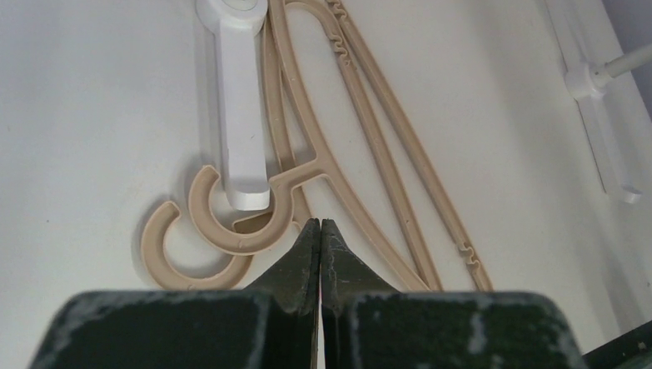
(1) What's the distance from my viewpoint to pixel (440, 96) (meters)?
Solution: about 0.409 m
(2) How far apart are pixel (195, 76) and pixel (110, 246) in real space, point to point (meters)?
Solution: about 0.147 m
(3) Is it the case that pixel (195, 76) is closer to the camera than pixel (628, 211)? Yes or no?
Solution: yes
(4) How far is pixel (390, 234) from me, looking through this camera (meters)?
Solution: about 0.332 m
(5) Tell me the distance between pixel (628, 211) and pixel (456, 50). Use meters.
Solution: about 0.345 m
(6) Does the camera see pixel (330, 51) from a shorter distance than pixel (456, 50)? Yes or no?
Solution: yes
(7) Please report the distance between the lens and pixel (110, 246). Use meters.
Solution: about 0.237 m
